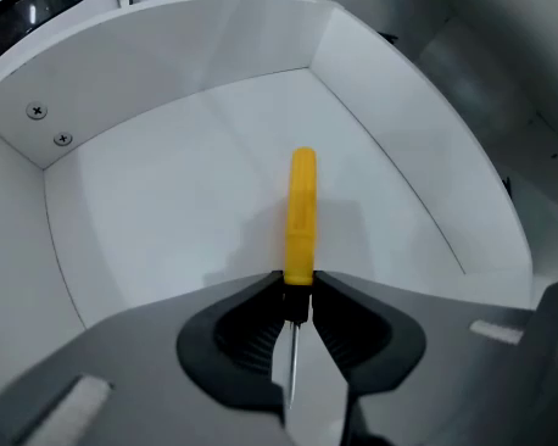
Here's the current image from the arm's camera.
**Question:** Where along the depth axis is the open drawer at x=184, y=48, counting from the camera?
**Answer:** About 8.7cm.

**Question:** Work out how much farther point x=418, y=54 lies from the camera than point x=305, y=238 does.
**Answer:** About 18.3cm.

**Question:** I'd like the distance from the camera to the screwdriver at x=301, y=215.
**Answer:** About 11.2cm.

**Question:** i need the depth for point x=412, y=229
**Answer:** About 15.2cm.

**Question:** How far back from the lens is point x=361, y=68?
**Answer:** About 12.4cm.

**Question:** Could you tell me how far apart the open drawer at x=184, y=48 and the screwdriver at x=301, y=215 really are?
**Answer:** About 14.4cm.

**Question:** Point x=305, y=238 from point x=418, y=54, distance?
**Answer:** About 63.2cm.

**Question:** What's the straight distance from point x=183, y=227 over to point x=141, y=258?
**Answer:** About 3.3cm.

